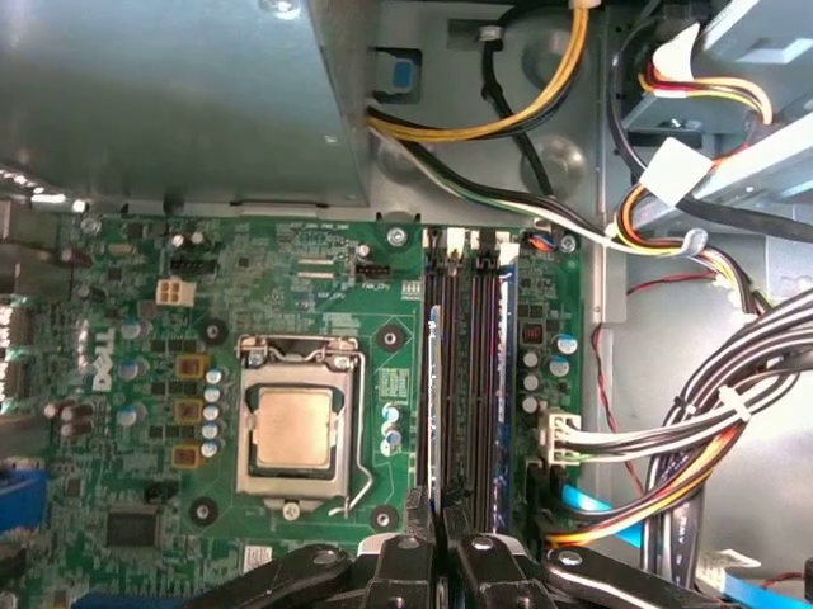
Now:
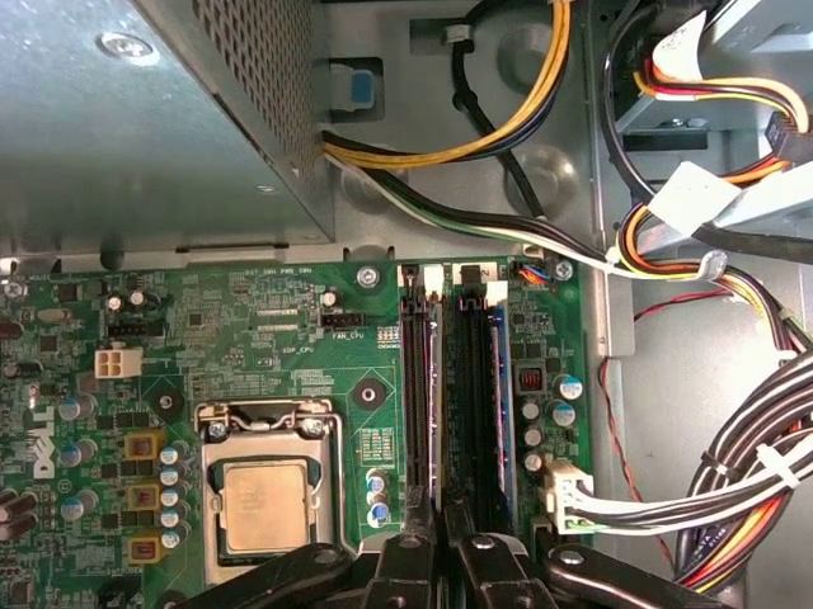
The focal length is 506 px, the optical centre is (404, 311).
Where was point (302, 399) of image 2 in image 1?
[332, 337]
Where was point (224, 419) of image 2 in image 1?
[263, 349]
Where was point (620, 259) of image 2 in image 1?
[617, 234]
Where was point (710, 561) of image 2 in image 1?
[674, 480]
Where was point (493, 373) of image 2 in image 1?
[500, 325]
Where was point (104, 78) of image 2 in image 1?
[252, 26]
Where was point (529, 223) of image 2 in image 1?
[540, 200]
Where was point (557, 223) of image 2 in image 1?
[564, 202]
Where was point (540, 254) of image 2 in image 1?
[548, 227]
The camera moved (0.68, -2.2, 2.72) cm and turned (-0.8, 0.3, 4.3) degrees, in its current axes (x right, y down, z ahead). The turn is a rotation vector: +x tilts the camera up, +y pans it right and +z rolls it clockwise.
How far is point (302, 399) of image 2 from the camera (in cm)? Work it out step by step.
Match in image 1: (332, 337)
Lens distortion: small
Corrected for the turn = (332, 337) rotated by (0.8, -0.3, -4.3) degrees = (331, 335)
Parallax in y = 335 - 399 = -64 px
Pixels from centre = 335 - 311 = 24 px
Depth = (focal length * move down - pixels from centre * move ahead) / parallax = (506 * (-2.2) - 24 * 2.72) / (-64) = (-1113.2 - 65.28) / (-64) = -1178.48 / (-64) = 18.4 cm
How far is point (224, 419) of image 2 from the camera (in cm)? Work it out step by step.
Match in image 1: (263, 349)
Lens distortion: small
Corrected for the turn = (263, 349) rotated by (0.8, -0.3, -4.3) degrees = (263, 353)
Parallax in y = 353 - 419 = -66 px
Pixels from centre = 353 - 311 = 42 px
Depth = (focal length * move down - pixels from centre * move ahead) / parallax = (506 * (-2.2) - 42 * 2.72) / (-66) = (-1113.2 - 114.24) / (-66) = -1227.44 / (-66) = 18.6 cm
